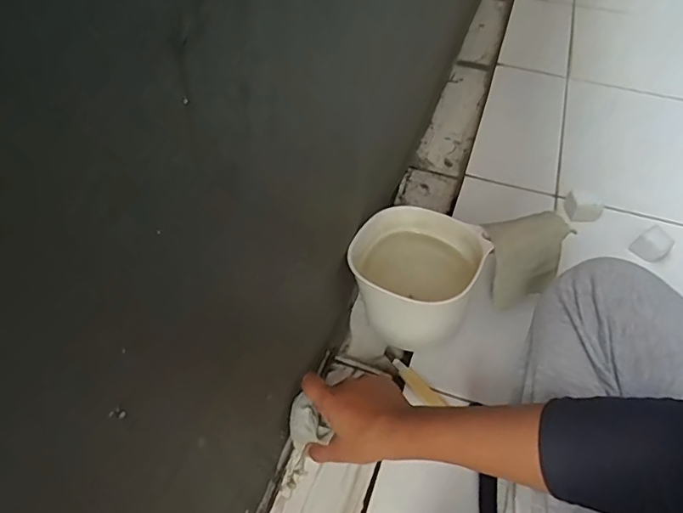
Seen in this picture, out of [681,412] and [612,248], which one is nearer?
[681,412]

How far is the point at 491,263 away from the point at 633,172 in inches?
29.81

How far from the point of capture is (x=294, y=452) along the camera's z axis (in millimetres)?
542

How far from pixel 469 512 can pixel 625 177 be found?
2.979ft

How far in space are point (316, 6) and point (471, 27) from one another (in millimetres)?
381

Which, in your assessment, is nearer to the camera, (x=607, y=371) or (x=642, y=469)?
(x=642, y=469)

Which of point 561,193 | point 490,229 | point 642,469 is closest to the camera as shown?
point 642,469

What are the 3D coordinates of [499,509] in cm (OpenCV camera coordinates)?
(13.5, 21.6, 43.4)

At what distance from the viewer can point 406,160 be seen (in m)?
0.906

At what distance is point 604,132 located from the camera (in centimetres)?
110.3

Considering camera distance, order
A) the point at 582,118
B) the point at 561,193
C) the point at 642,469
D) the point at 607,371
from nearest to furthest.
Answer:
the point at 642,469, the point at 607,371, the point at 561,193, the point at 582,118

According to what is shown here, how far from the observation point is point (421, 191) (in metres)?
0.820

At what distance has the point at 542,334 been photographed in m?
0.471

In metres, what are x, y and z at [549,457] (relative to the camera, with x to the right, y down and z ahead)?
(0.145, 0.140, 0.355)

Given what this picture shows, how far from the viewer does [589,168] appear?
46.01 inches

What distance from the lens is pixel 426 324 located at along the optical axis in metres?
0.586

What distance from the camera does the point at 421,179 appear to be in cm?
83.8

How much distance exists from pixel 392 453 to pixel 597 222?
1.798 feet

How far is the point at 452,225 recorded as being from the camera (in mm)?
607

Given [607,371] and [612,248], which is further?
[612,248]

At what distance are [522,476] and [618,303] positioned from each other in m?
0.171

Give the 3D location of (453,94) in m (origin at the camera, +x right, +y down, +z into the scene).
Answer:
(0.219, -0.318, 1.000)

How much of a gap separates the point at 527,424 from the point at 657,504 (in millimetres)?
88
